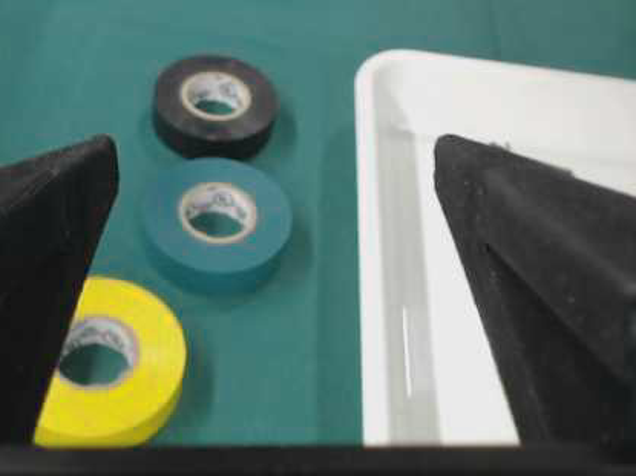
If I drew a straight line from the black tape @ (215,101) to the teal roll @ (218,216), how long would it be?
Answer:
about 7.2 cm
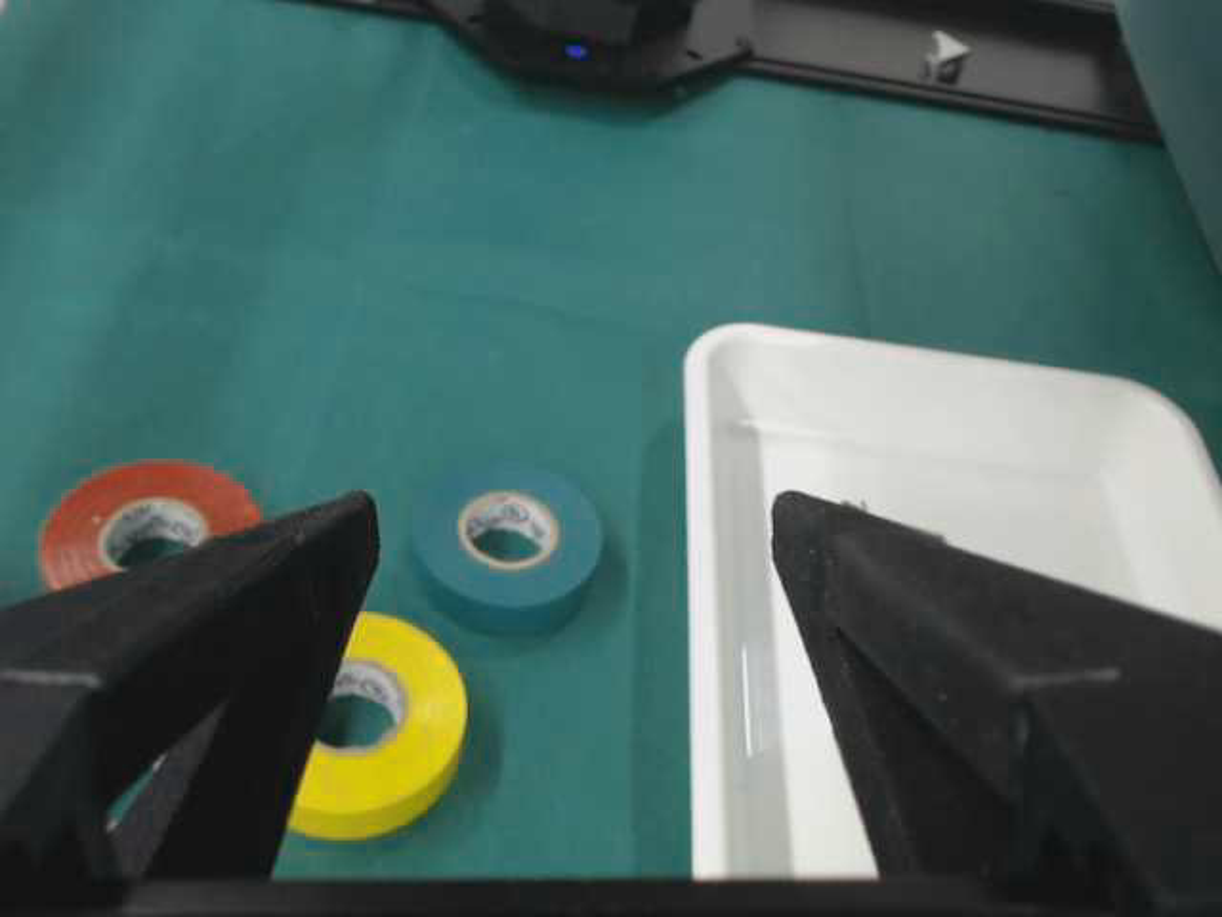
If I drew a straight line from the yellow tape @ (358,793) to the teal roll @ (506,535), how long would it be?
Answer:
about 12.9 cm
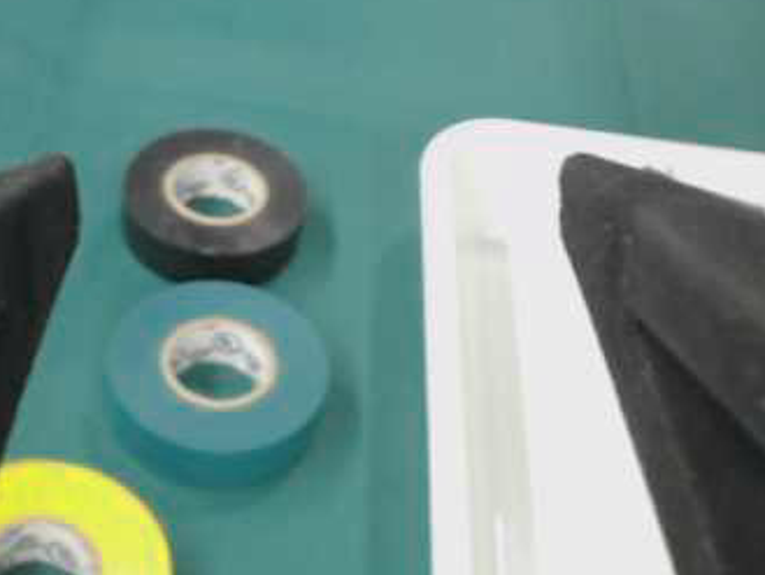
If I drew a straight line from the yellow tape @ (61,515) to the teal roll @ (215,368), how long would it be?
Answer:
about 8.4 cm
